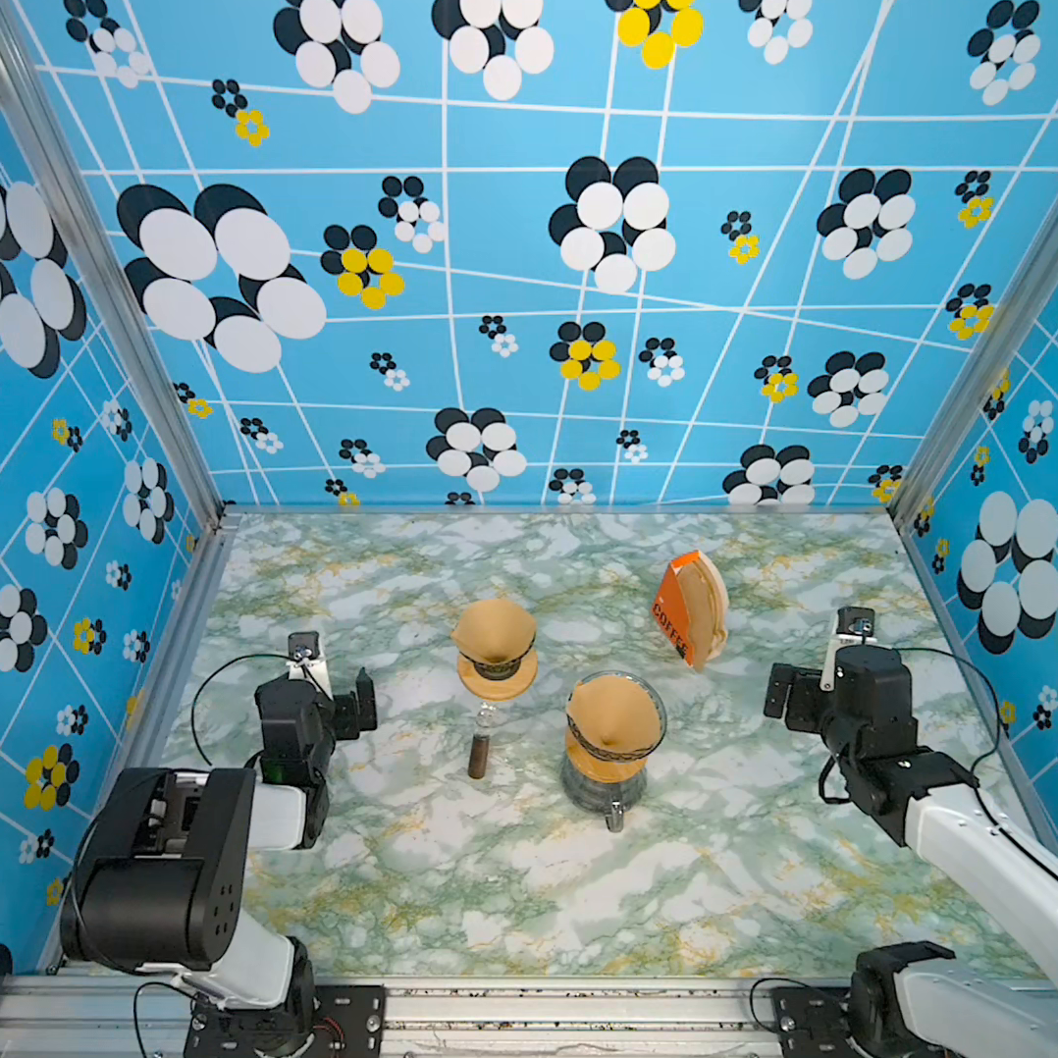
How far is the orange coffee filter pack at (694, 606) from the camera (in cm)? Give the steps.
Endpoints: (671, 559), (718, 652)
True size: about 14.6 cm
Size in the image = sqrt((718 - 671)^2 + (652 - 559)^2) = 104 px
Focal length: about 720 px
Distance from the camera = focal length * true size / size in the image = 720 * 14.6 / 104 = 101.1 cm
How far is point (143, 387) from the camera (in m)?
1.043
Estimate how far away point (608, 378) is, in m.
1.090
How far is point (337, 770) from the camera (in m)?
0.936
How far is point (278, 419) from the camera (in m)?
1.132
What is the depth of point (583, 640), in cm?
106.8
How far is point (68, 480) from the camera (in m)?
0.877
